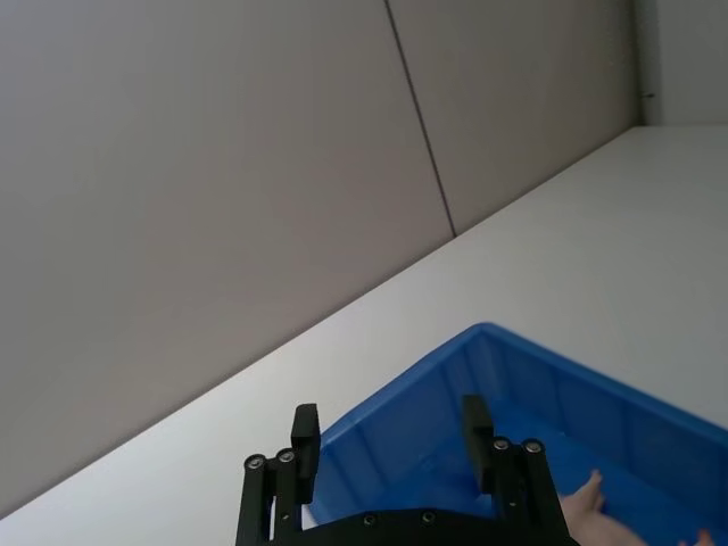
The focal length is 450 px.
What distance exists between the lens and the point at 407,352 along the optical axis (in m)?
0.438

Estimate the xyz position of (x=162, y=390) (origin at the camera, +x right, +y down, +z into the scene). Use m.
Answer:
(-0.217, 0.133, 0.476)

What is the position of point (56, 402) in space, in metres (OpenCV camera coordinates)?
(-0.297, 0.130, 0.425)

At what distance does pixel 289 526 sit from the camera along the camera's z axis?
131mm

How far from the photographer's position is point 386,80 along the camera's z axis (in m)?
0.533

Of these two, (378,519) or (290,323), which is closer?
(378,519)

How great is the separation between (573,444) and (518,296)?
19.2cm

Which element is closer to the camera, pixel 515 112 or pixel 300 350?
pixel 300 350

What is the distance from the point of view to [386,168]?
56.1cm

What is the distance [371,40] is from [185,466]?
19.02 inches

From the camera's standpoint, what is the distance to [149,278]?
1.465ft

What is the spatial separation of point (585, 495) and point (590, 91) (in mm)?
657

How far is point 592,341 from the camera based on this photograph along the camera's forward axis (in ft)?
1.218

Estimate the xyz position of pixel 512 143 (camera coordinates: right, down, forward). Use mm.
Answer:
(214, -179, 653)

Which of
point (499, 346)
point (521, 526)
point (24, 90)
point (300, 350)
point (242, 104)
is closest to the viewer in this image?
point (521, 526)

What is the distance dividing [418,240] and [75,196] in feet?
1.293

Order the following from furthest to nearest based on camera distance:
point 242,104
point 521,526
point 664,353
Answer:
point 242,104 → point 664,353 → point 521,526

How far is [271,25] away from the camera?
45.6 cm

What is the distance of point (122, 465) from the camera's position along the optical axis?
0.418 meters

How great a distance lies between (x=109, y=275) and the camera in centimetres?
42.8

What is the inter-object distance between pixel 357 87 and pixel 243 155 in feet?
0.513

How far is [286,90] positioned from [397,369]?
312 millimetres
